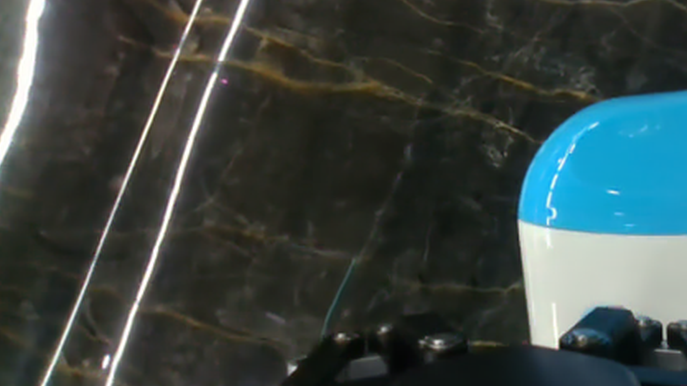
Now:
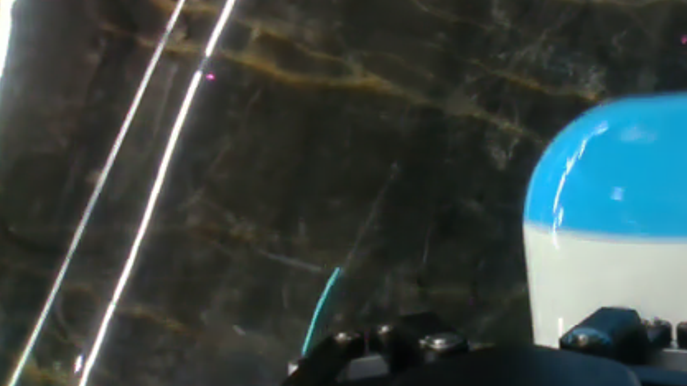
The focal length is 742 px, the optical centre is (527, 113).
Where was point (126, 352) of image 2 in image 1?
[149, 345]
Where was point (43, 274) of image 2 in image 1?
[72, 277]
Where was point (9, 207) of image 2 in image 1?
[37, 211]
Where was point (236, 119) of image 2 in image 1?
[246, 125]
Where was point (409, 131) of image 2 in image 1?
[409, 132]
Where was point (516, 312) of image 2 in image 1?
[514, 307]
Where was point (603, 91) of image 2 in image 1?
[593, 90]
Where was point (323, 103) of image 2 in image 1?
[328, 107]
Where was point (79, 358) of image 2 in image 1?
[107, 355]
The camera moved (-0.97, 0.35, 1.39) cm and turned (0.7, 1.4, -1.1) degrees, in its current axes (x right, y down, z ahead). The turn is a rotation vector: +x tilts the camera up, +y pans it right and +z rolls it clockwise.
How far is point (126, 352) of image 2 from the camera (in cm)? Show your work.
Match in image 1: (149, 345)
Lens distortion: small
Corrected for the turn = (149, 345) rotated by (-0.7, -1.4, 1.1) degrees = (120, 350)
Shift in x = 120 − 126 = -6 px, too small to triangulate
Estimated depth ≈ 27.6 cm
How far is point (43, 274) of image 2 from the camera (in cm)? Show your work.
Match in image 1: (72, 277)
Lens distortion: small
Corrected for the turn = (72, 277) rotated by (-0.7, -1.4, 1.1) degrees = (42, 280)
Shift in y = 280 − 274 = 6 px, too small to triangulate
Estimated depth ≈ 27.6 cm
